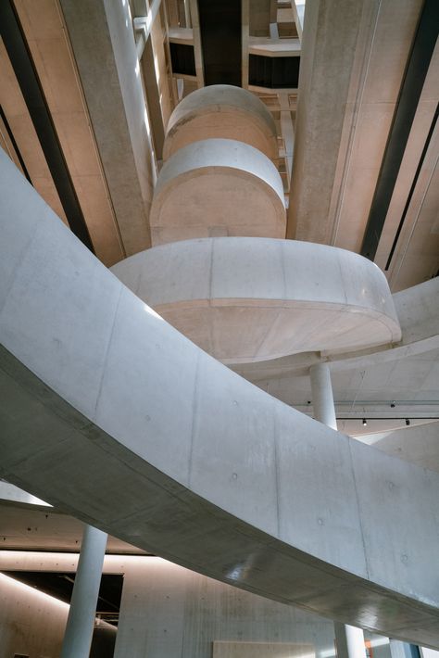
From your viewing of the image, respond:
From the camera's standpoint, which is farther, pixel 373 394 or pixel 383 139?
pixel 373 394

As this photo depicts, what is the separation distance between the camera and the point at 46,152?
11898 millimetres

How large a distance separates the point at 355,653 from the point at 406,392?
842cm

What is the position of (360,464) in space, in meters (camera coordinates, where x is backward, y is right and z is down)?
(-6.31, 1.76, 1.69)

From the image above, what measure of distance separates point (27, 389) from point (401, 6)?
10.0 m

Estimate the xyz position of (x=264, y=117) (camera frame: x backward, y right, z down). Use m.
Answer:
(-13.72, 1.22, -5.73)

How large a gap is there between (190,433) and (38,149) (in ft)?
32.9

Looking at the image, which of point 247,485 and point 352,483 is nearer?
point 247,485

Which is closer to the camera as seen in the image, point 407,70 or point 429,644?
point 429,644

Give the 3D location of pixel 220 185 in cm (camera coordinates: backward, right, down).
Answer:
(-1130, 3, -319)

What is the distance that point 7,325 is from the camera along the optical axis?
3387 millimetres

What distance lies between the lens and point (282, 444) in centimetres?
569

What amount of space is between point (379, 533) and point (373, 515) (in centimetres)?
20

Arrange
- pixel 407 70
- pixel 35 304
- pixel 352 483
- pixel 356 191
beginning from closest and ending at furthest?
pixel 35 304 < pixel 352 483 < pixel 407 70 < pixel 356 191

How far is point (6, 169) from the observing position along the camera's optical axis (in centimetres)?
379

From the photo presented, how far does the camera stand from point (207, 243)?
851cm

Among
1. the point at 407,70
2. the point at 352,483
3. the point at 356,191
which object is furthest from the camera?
the point at 356,191

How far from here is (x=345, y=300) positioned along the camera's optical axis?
8250 mm

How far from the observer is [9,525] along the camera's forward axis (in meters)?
17.1

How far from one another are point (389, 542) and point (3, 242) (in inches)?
206

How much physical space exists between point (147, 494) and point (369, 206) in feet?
35.1

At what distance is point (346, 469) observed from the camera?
20.2ft

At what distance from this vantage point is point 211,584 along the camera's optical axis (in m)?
17.5
